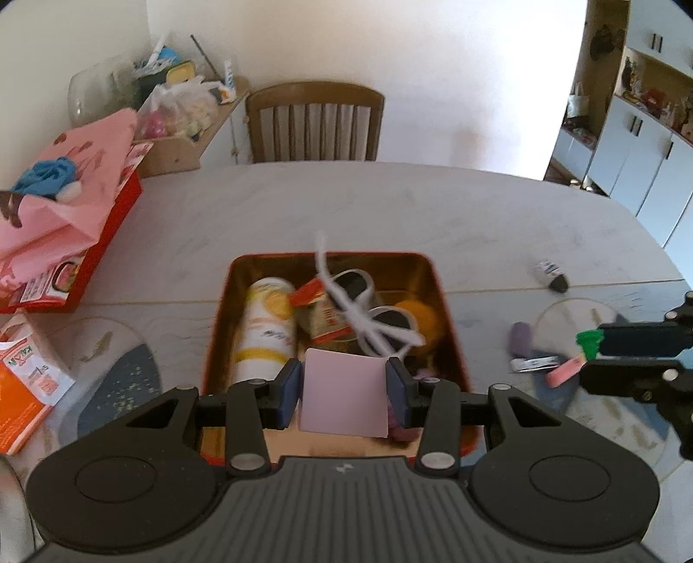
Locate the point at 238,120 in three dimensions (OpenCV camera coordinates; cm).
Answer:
(-30.2, -48.5, 81.0)

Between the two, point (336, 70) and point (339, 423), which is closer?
point (339, 423)

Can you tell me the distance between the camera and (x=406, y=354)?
9.05 inches

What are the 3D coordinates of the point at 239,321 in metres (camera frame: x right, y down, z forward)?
(-0.092, 0.030, 0.278)

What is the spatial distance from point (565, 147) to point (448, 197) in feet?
9.20

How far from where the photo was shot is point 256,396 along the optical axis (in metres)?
0.10

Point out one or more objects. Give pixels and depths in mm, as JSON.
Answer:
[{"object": "chair", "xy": [314, 121], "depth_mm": 1005}, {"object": "red tin box", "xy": [432, 282], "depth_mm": 279}, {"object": "labelled strip", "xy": [534, 363], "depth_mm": 277}, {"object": "orange ball", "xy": [422, 318], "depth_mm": 247}, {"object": "pale pink card", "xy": [344, 396], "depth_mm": 140}, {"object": "small dark-tipped bottle", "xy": [549, 275], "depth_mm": 350}]

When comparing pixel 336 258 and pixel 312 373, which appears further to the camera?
pixel 336 258

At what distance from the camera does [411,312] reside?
250mm

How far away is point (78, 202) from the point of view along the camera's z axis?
24.6 centimetres

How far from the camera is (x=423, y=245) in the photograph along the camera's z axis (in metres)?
0.40

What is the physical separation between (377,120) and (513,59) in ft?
2.02

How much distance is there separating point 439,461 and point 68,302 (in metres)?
0.43

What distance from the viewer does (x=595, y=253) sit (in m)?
0.41

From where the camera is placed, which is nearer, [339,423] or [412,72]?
[339,423]

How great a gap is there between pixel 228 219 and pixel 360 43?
0.86 m

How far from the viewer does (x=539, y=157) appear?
119.1 cm

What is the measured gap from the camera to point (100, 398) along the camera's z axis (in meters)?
0.23
